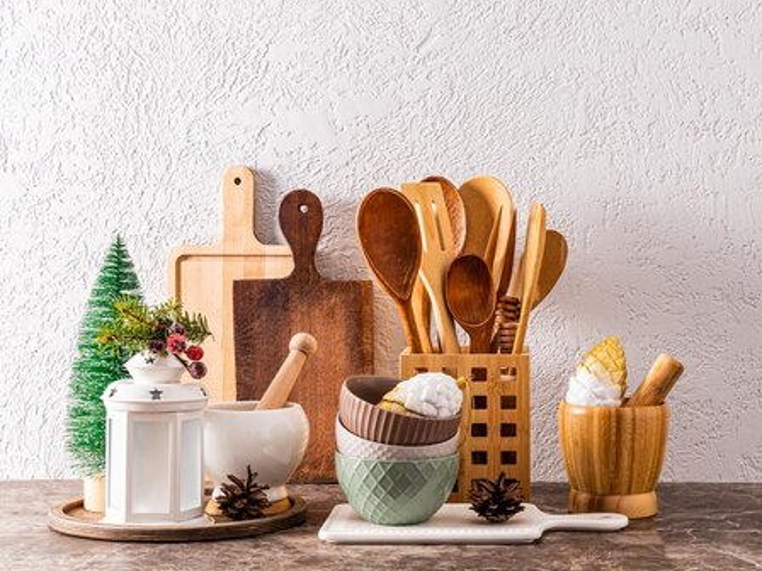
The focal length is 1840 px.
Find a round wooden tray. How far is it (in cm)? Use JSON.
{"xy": [204, 531], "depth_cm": 210.6}
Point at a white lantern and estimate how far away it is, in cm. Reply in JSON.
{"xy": [155, 444], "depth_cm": 212.6}
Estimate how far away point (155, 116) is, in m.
2.480
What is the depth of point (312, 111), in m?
2.467
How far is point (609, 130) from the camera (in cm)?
245.5
